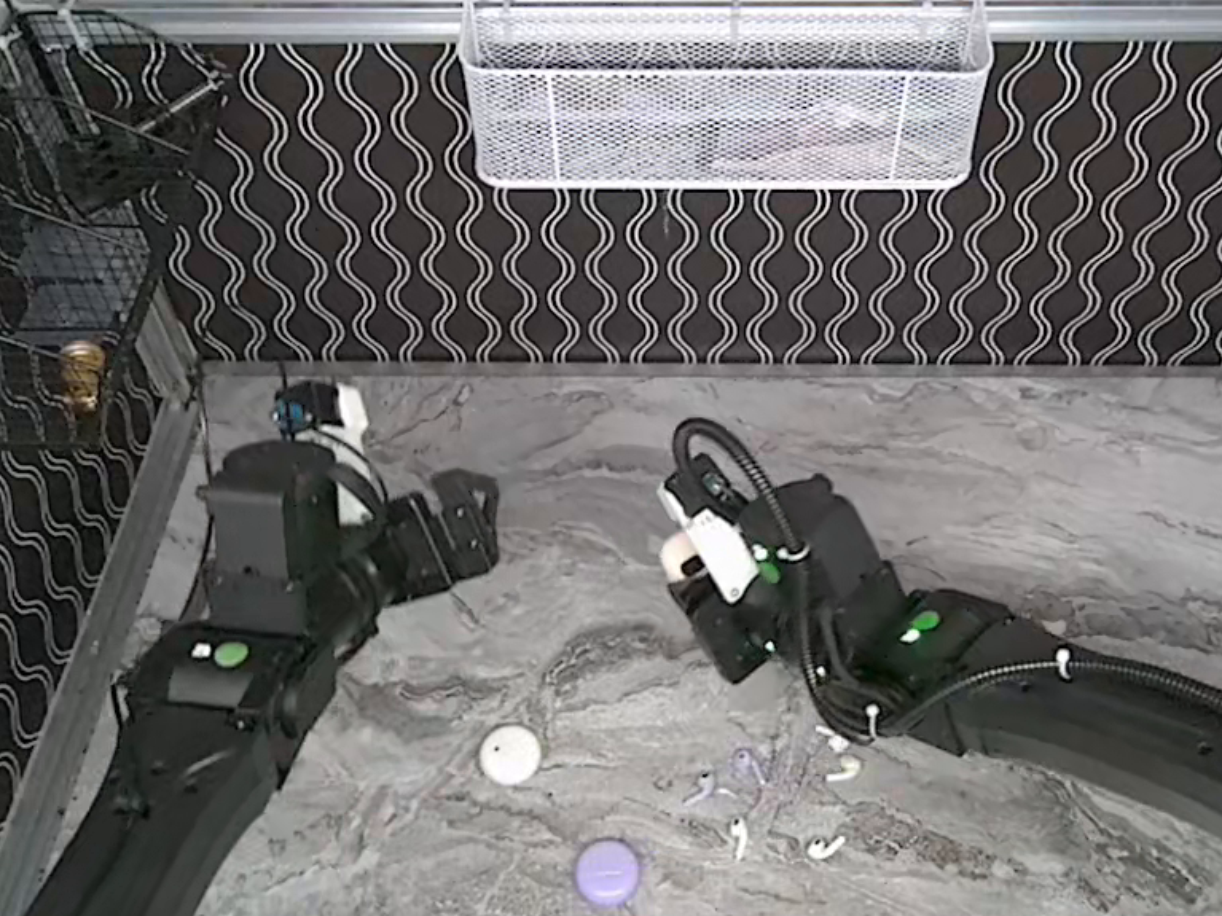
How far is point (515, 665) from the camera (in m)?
1.016
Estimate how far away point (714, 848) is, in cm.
91.5
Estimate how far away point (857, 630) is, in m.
0.670
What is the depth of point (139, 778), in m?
0.518
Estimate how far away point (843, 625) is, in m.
0.664
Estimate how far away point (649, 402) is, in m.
1.209
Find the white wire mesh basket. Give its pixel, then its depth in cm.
(830, 101), 96.3 cm
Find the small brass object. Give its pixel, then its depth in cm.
(85, 360), 83.4 cm
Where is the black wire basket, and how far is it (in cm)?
(7, 266), 94.3 cm
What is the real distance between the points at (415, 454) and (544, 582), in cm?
20.3
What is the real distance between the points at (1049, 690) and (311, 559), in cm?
38.2
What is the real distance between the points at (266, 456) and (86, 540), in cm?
57.7
